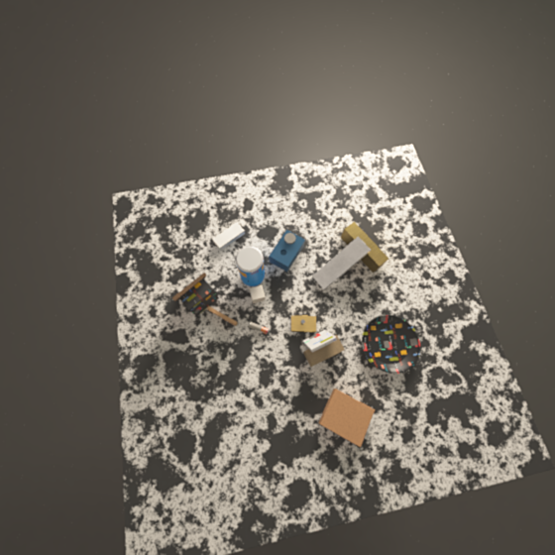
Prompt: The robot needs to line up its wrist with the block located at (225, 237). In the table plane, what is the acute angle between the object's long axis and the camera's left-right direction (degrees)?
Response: 39 degrees

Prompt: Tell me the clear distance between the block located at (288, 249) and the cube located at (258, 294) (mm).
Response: 76 mm

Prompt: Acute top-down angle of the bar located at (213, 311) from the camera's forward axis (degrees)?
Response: 62 degrees

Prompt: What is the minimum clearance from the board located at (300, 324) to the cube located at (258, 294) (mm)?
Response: 81 mm

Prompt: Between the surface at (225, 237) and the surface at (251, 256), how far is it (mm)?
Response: 166 mm

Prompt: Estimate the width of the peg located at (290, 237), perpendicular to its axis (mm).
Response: 30 mm

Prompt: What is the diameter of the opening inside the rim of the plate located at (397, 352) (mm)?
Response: 140 mm

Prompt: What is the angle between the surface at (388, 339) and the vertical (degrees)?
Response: 90 degrees

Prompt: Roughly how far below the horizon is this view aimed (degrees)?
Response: 71 degrees

